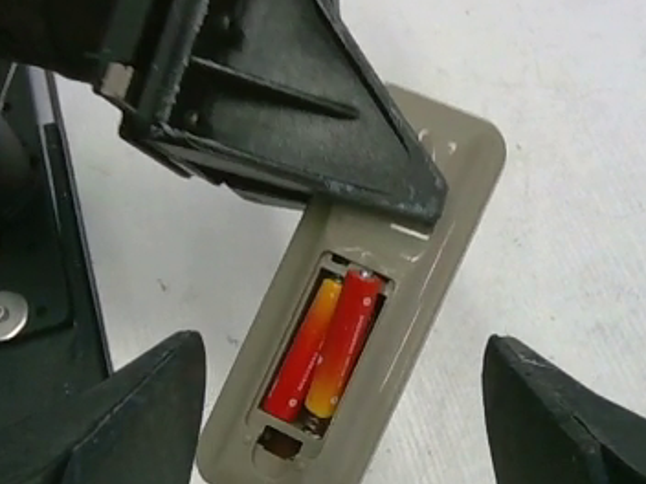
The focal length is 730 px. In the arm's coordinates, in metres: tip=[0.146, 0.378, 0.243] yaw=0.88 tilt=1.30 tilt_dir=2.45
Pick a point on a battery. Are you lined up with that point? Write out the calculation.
Battery: at (283, 400)
Where the gripper would land if it went straight down: (338, 415)
Gap right in the picture ≈ -0.016 m
Gap up in the picture ≈ 0.005 m
Picture right, in the arm's axes = (cos(yaw), sin(yaw)) = (cos(0.88), sin(0.88)) = (0.637, 0.771)
Picture up, in the arm's axes = (-sin(yaw), cos(yaw)) = (-0.771, 0.637)
Move = gap right · picture right + gap up · picture up = -0.016 · (0.637, 0.771) + 0.005 · (-0.771, 0.637) = (-0.014, -0.009) m
New position = tip + move = (0.146, 0.378) + (-0.014, -0.009) = (0.132, 0.369) m
Length of the move = √((-0.014)² + (-0.009)²) = 0.017 m
Lined up (within 0.02 m)? 0.017 < 0.02, so yes
